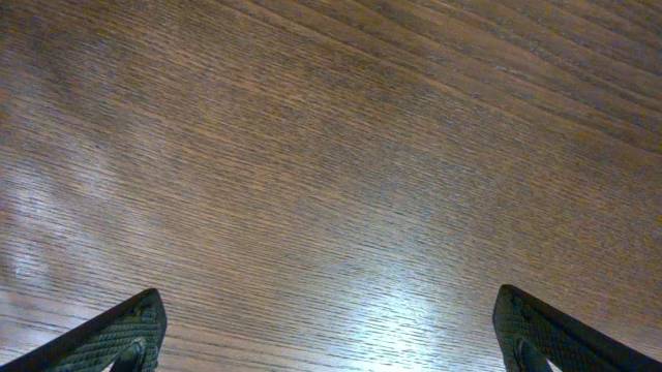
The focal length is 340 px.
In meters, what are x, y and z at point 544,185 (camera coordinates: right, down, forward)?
(0.090, -0.001, 0.141)

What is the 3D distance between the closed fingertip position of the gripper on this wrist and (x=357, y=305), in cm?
6.8

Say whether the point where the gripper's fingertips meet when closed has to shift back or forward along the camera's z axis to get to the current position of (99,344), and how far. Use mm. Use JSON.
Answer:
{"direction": "back", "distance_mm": 26}

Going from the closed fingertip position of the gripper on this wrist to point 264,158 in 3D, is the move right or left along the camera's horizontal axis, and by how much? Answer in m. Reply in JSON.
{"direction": "left", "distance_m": 0.026}

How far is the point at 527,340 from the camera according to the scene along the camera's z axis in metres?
0.080

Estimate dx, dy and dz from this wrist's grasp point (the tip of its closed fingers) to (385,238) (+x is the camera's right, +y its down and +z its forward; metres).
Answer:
(0.024, -0.011, 0.051)

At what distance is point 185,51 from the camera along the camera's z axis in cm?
11.8

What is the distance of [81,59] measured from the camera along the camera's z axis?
118mm

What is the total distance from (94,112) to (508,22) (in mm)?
155

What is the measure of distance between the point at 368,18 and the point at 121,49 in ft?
0.287

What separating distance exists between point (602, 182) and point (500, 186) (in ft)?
0.146

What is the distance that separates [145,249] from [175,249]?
0.042 feet

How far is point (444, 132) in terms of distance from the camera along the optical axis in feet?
0.431

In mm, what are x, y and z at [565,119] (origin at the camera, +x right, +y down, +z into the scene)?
(92, -27, 131)

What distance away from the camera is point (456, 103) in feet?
0.419

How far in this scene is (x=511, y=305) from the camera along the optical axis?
0.286 ft

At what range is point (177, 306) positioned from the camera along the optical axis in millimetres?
155

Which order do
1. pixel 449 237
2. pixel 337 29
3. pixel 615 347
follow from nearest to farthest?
pixel 615 347
pixel 337 29
pixel 449 237

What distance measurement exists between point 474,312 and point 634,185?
8.9cm

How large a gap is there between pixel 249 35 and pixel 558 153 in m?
0.129

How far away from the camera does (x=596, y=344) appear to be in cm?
6.2

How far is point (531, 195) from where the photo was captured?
0.466 ft

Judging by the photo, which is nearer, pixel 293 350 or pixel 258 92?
pixel 258 92

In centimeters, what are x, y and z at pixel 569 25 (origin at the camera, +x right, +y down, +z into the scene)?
(8.5, -5.8, 11.9)

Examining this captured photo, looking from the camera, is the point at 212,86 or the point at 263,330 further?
the point at 263,330

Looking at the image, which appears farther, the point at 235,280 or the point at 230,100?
the point at 235,280

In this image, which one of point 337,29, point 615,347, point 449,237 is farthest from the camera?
point 449,237
